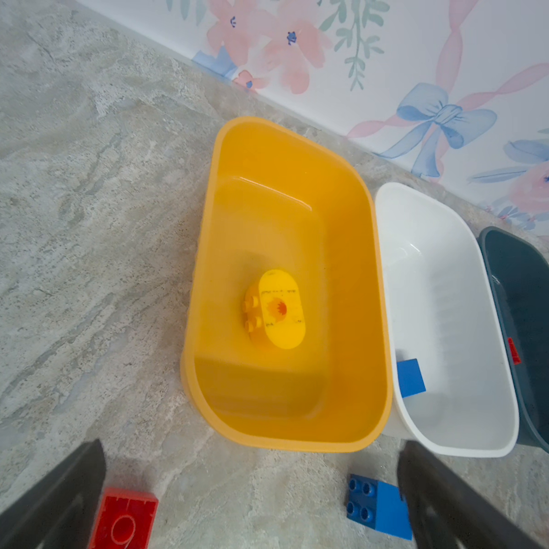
If the robot picked up the yellow tub at <289, 218>, it would carry it to the blue lego at <374, 506> by moving it to the right in the frame.
Which way the yellow tub at <289, 218> moves to reach the red lego at <127, 509>, left or right in the image: left.
the red lego at <127, 509> is the destination; in depth from the camera, the yellow tub at <289, 218> goes closer
Toward the blue lego at <374, 506>, the yellow tub at <289, 218> must move in the image in this vertical direction: down.
In image terms, the vertical direction the red lego at <127, 509> must move to reach the yellow tub at <289, 218> is up.
